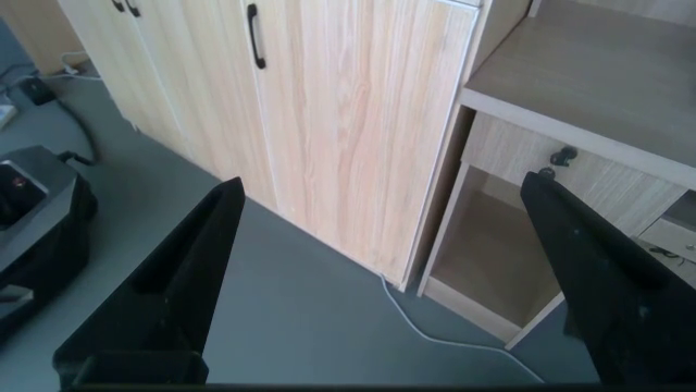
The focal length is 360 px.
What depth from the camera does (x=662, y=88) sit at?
529mm

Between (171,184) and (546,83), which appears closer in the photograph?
(546,83)

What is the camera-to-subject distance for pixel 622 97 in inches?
20.15

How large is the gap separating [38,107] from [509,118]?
179.8 centimetres

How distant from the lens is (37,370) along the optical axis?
0.887 meters

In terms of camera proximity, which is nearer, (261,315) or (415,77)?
(415,77)

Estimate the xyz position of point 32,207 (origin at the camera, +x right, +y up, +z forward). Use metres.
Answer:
(-0.857, -0.005, 0.971)

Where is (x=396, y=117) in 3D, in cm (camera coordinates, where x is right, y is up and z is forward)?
(8.3, 15.0, 61.2)

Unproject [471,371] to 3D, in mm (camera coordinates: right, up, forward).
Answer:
(312, -419, 903)

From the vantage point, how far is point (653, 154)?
0.437 meters

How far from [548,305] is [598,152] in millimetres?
399

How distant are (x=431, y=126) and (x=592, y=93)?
0.757 feet

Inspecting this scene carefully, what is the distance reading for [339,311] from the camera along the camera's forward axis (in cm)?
97.6

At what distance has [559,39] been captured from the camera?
0.616 metres

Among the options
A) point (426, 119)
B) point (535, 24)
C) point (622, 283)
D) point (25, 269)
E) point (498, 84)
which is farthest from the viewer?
point (25, 269)

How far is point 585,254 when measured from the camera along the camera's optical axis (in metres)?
0.096

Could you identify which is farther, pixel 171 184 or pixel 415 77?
pixel 171 184

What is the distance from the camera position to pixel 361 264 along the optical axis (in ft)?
3.261

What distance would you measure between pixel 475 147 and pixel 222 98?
1.979ft

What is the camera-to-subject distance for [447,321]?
97.6cm

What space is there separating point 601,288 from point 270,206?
103.3 cm

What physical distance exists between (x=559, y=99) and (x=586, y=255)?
0.497 meters

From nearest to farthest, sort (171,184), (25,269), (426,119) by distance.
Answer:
(426,119) < (25,269) < (171,184)
